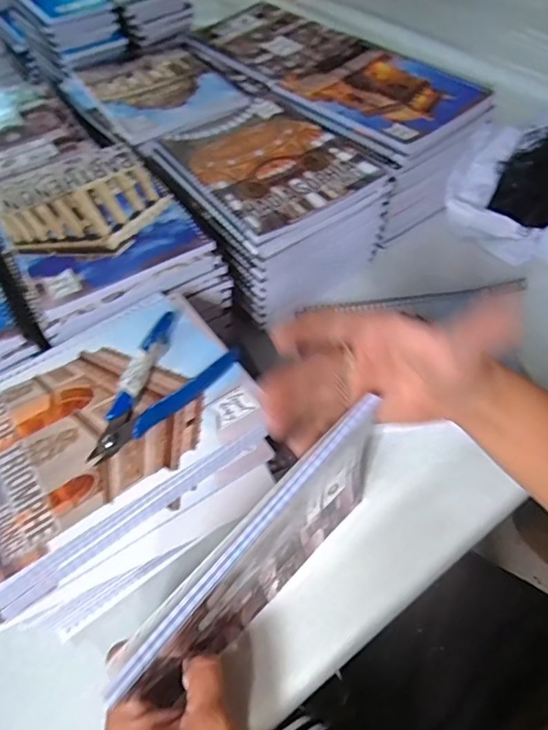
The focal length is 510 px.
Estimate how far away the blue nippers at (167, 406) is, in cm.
35.0
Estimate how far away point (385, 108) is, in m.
0.554
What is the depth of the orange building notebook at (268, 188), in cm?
49.9
